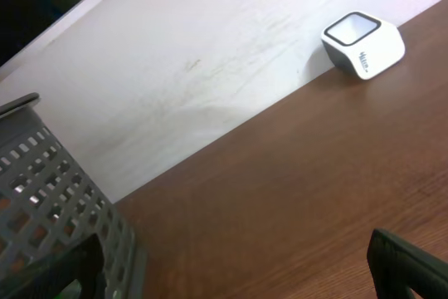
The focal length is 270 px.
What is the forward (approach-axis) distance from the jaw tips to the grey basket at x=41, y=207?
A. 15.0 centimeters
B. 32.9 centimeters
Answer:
A.
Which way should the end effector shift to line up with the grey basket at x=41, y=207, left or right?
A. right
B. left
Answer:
B.
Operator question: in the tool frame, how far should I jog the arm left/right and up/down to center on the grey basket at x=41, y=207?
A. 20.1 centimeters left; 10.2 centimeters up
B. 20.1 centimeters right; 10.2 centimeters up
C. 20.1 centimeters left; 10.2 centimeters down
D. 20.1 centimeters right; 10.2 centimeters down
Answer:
C.
